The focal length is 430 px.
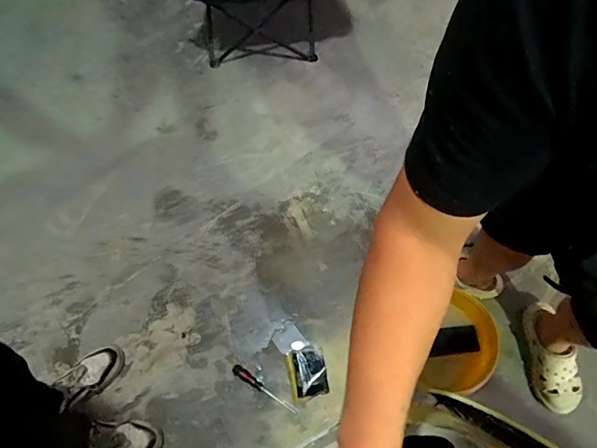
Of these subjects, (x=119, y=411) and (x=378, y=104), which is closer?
(x=119, y=411)

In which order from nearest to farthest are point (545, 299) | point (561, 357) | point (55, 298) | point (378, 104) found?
point (561, 357) < point (545, 299) < point (55, 298) < point (378, 104)

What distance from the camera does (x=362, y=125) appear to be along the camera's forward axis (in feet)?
5.007

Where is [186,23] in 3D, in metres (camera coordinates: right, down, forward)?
(-0.452, -0.808, 1.717)

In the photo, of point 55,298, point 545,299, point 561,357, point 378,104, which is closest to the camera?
point 561,357

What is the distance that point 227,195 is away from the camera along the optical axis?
4.783ft

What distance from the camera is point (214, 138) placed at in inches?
60.26

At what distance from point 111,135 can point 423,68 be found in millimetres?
1184

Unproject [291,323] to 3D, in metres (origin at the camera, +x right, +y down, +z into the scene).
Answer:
(-0.021, 0.298, 1.272)

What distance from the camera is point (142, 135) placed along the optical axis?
1546mm

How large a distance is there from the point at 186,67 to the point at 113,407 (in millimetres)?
1227

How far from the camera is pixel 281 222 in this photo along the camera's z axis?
1.404 metres

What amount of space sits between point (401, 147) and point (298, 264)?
1.810 feet

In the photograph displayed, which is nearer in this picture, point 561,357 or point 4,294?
point 561,357

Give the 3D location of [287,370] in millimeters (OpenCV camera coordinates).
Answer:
(-31, 420, 1225)

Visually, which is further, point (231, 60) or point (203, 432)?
point (231, 60)

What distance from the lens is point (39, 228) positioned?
1.419 meters

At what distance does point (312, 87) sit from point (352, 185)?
43.1cm

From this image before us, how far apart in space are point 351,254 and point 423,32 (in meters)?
1.010

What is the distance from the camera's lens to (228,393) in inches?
48.16

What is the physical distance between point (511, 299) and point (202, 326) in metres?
0.910

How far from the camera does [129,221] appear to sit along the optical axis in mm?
1418

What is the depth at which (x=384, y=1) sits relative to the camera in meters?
1.715
